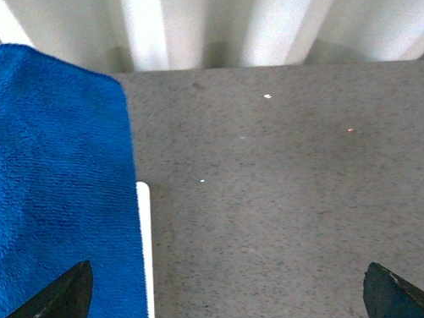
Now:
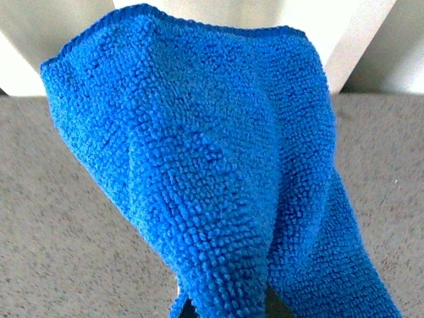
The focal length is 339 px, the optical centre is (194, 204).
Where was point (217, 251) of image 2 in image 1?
moved
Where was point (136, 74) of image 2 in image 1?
moved
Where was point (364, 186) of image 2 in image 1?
[213, 143]
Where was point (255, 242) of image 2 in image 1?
moved
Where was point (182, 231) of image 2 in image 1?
moved
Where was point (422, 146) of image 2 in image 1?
[263, 108]
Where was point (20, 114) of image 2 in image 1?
out of view
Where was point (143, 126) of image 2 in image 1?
moved
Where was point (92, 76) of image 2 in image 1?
moved
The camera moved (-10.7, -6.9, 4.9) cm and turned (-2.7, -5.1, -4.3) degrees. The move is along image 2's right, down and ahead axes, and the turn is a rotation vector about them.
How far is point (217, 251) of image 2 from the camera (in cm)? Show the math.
Match in image 1: it moved, so can't triangulate
Depth ≈ 7.1 cm
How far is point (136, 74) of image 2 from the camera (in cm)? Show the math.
Match in image 1: it moved, so can't triangulate
Depth ≈ 9.8 cm
